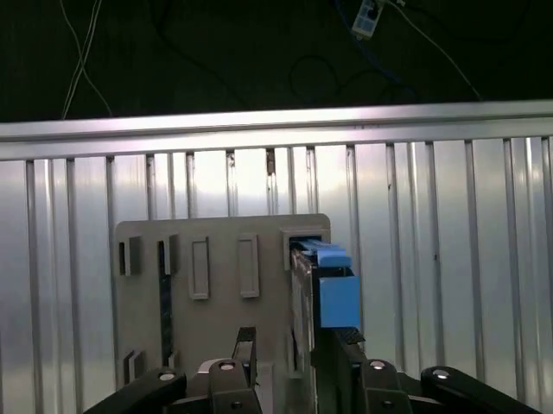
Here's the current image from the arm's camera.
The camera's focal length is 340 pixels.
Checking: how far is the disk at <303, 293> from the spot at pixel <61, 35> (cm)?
139.7 centimetres
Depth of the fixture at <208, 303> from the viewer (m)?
0.327 metres
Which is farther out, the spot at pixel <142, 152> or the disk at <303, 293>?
The spot at pixel <142, 152>
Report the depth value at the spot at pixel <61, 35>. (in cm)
117.9 centimetres
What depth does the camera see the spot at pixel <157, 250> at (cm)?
30.3 centimetres
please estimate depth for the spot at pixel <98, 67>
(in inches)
46.4 inches
